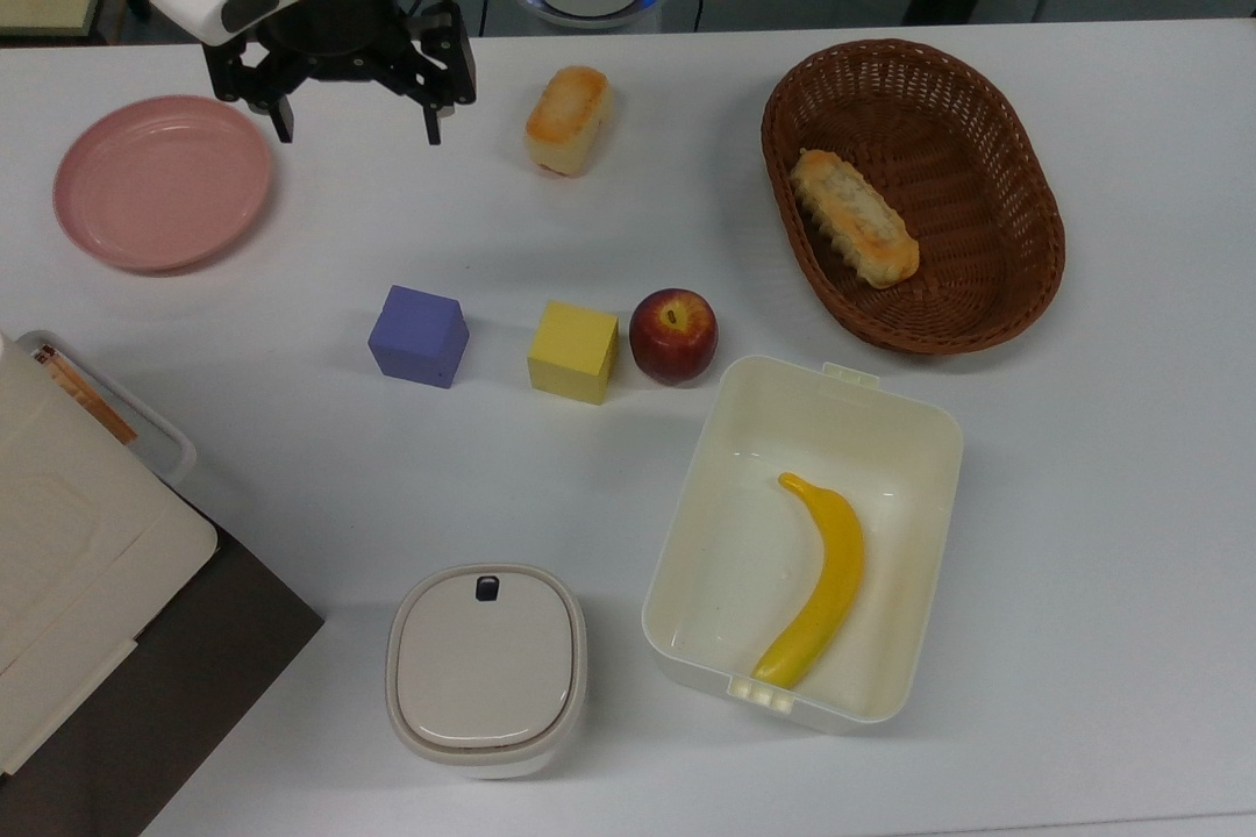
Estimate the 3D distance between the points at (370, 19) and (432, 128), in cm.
11.6
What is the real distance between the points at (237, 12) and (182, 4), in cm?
2.4
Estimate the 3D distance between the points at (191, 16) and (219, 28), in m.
0.014
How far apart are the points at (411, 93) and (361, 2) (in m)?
0.089
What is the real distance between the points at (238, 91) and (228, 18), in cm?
15.0
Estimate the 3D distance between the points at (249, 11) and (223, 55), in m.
0.115
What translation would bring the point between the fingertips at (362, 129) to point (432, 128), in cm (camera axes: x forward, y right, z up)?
-1.5, 4.9, -0.3
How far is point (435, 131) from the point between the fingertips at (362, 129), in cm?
5.2
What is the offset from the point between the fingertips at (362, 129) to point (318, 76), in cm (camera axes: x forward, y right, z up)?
-6.8, -0.6, 1.2
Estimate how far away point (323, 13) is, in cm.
52.8
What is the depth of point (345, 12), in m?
0.533
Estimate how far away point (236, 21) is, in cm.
48.4
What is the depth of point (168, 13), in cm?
47.4
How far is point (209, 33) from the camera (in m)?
0.477
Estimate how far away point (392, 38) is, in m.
0.584
